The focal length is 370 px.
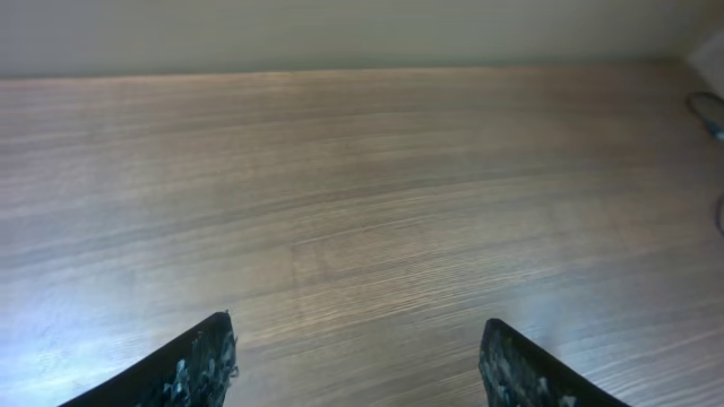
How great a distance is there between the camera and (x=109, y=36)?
45.6 centimetres

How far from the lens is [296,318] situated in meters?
0.394

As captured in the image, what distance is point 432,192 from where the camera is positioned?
50.9 cm

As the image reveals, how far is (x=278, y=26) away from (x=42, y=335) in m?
0.445

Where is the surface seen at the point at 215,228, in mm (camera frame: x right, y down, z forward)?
(-170, 28, 423)

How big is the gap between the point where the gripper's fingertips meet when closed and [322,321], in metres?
0.320

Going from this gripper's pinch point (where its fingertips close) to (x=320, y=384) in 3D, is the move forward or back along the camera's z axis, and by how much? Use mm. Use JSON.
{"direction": "forward", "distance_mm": 274}

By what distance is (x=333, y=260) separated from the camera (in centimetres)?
43.4

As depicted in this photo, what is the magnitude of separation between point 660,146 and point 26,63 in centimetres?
99.3

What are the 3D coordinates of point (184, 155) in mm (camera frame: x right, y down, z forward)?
(-223, -61, 459)

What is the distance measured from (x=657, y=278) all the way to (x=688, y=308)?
5.1 centimetres

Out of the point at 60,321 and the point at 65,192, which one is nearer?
the point at 60,321

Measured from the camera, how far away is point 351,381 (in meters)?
0.376

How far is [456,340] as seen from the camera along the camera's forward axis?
41.9 centimetres

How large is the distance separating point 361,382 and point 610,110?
0.668 metres

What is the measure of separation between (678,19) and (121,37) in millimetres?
971

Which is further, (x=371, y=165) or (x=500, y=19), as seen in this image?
(x=500, y=19)

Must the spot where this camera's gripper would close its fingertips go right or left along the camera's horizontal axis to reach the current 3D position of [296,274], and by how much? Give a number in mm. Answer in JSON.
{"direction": "left", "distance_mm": 74}

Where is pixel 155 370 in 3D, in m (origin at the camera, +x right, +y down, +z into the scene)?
(-0.036, 0.029, 0.063)

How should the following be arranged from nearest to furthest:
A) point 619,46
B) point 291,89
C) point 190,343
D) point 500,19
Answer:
point 190,343 → point 291,89 → point 500,19 → point 619,46

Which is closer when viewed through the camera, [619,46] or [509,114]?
[509,114]

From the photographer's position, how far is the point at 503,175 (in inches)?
21.71

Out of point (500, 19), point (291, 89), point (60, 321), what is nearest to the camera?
point (60, 321)

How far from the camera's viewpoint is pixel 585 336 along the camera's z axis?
1.492 ft

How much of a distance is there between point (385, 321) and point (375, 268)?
0.205 ft

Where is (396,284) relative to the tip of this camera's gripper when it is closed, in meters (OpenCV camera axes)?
(0.041, 0.061, 0.340)

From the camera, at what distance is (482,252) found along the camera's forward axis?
1.578 feet
